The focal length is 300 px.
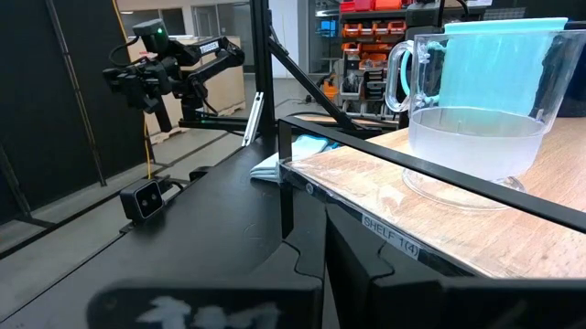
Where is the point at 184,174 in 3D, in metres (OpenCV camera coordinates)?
(-0.910, 0.073, 2.465)

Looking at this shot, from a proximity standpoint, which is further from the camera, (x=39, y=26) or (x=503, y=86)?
(x=39, y=26)

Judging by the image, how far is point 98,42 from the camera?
212.7cm

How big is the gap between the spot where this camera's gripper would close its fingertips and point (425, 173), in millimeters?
49

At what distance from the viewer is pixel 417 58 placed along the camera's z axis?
0.17m

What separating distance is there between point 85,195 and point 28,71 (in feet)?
2.97

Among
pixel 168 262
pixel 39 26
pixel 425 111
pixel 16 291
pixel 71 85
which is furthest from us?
pixel 71 85

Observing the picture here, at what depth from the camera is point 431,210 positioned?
15.5cm

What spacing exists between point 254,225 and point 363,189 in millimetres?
252

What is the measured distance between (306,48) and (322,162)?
462.6 centimetres

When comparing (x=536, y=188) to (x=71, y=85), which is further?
(x=71, y=85)

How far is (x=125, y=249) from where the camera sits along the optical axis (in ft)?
1.18

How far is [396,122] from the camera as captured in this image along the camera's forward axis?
0.71m

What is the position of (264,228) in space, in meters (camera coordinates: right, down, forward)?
(-0.039, 0.084, 0.395)

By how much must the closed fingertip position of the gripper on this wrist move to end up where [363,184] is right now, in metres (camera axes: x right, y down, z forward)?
(0.034, -0.007, 0.077)

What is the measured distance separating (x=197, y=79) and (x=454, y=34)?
75.7cm

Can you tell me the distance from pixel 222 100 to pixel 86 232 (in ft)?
6.66

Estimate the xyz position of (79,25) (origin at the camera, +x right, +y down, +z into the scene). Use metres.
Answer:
(-1.470, -0.963, 2.006)

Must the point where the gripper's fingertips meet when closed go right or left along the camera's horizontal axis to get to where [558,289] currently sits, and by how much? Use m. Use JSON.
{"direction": "right", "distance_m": 0.019}

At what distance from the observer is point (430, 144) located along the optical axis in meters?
0.16

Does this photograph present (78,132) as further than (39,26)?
Yes

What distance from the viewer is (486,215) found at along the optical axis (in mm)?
150

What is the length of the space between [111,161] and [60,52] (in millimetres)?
837

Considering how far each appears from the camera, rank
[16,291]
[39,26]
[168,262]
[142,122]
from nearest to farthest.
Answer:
[168,262], [16,291], [39,26], [142,122]

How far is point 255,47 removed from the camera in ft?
2.33

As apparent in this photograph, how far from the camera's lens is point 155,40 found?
689mm

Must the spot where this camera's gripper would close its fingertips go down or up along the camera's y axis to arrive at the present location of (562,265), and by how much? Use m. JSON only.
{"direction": "down", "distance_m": 0.021}
